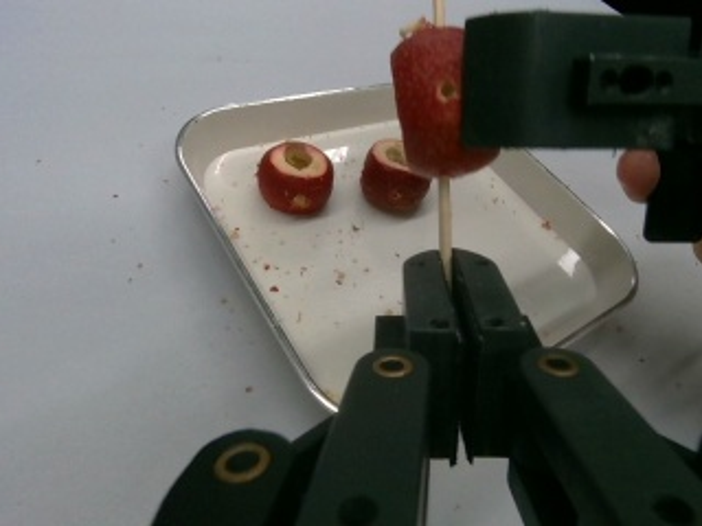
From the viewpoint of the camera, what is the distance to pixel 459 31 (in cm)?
9.2

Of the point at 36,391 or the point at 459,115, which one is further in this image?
the point at 36,391

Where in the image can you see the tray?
[264,301]

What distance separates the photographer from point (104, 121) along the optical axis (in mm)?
207

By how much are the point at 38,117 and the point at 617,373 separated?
0.250 metres

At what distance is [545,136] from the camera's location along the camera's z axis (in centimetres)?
8.1

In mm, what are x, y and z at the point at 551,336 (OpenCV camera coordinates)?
(77, 28, 175)

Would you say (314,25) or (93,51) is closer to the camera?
(93,51)

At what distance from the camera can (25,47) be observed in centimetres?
22.9

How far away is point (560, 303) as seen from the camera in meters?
0.187

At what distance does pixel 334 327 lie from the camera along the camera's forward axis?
0.160 metres

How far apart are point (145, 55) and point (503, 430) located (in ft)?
0.817

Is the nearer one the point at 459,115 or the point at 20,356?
the point at 459,115

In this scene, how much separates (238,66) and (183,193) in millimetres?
100

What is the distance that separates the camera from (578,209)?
20.5 cm

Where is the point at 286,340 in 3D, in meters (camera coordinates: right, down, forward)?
(-0.018, 0.022, 0.134)

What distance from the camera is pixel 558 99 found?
3.12 inches

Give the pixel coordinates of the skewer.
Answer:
(444, 220)

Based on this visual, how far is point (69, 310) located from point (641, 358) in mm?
205
